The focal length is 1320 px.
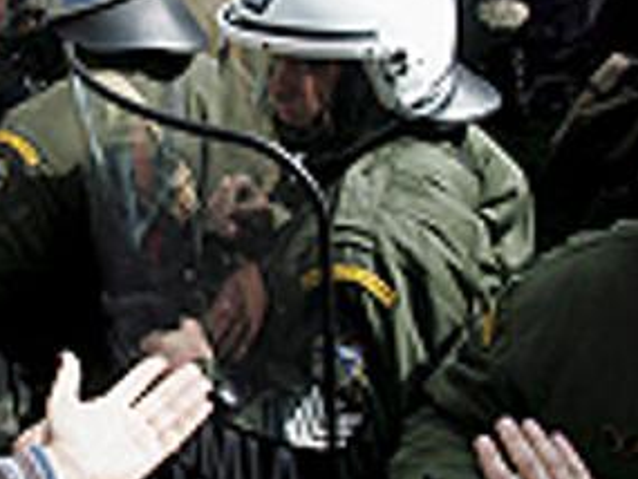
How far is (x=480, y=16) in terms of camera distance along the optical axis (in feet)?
16.1

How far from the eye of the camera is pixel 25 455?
160 centimetres

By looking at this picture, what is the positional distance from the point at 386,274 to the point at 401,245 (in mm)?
63

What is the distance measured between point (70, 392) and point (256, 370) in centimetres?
29

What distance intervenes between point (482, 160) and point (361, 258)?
2.24 feet

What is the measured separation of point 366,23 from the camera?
2135 mm

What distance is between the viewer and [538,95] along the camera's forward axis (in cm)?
504

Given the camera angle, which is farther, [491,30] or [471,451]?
[491,30]

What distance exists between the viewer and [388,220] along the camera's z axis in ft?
6.78

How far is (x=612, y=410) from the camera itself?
189 centimetres

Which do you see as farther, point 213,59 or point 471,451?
point 213,59

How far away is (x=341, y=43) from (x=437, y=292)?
16.4 inches

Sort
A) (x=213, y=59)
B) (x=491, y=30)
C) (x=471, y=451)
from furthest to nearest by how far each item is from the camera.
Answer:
(x=491, y=30) → (x=213, y=59) → (x=471, y=451)

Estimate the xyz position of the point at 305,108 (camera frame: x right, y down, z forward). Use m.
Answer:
(-0.02, -0.22, 2.21)

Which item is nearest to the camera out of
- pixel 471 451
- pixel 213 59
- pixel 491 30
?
pixel 471 451

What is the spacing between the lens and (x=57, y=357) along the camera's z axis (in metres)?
2.45

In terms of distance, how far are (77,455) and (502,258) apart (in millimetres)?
1085

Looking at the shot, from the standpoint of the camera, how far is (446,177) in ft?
7.49

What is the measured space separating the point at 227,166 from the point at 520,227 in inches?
37.9

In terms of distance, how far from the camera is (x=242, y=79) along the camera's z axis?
2.36 m

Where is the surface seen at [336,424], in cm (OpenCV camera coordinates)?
(2, 27, 198)

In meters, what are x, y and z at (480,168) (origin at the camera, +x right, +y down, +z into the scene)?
(0.30, -0.13, 2.58)
